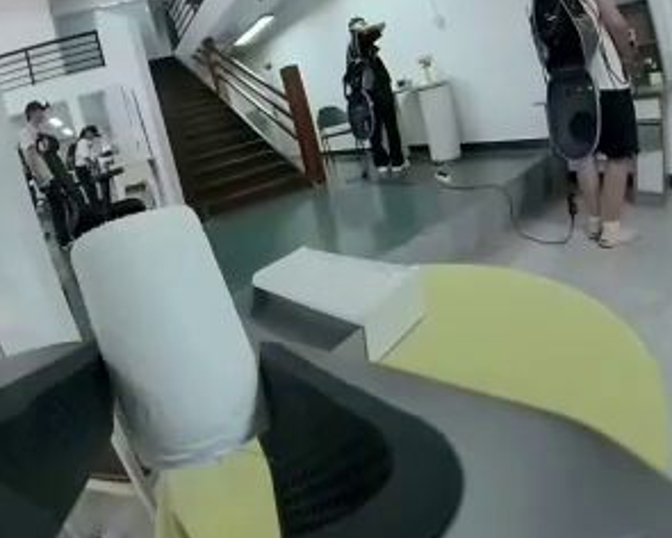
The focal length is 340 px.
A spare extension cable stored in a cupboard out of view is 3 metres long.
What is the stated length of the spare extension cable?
3 metres
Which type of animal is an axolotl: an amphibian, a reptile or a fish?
An amphibian
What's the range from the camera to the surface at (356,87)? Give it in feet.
Maybe 10.2 ft.
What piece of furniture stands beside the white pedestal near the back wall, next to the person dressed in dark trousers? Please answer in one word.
Chair
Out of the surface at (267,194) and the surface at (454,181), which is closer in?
The surface at (454,181).
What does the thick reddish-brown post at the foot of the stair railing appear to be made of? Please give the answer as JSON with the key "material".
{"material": "wood"}
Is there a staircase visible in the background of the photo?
Yes, there is.
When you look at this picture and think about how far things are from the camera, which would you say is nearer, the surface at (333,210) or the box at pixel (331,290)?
The box at pixel (331,290), it seems.
